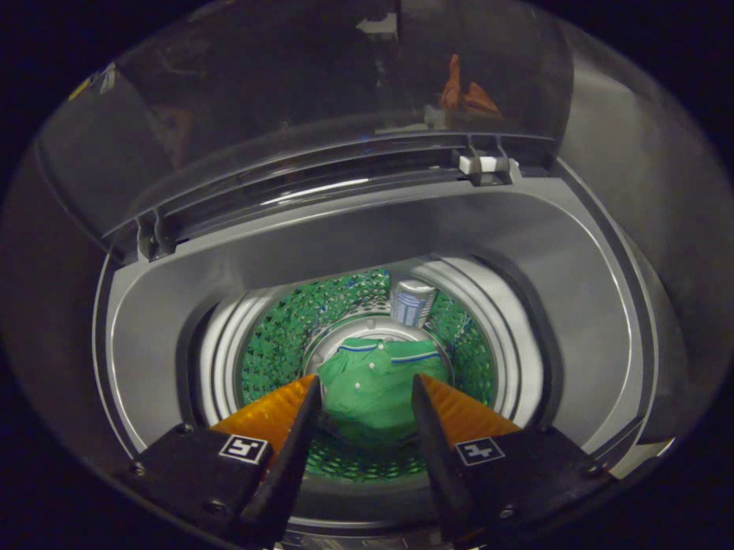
The distance from the camera to the washing machine at <572, 308> is 118 millimetres.
Looking at the small white clip at <485, 163> and the surface at <504, 305>, the one further back is the surface at <504, 305>.
Of the two, the small square black-and-white marker tag at <243, 449> and the surface at <464, 142>, the farther is the surface at <464, 142>.
Measured from the camera, the surface at <305, 388> is 133 millimetres away.
The distance between the camera and the surface at <157, 240> comes out to 130 millimetres.
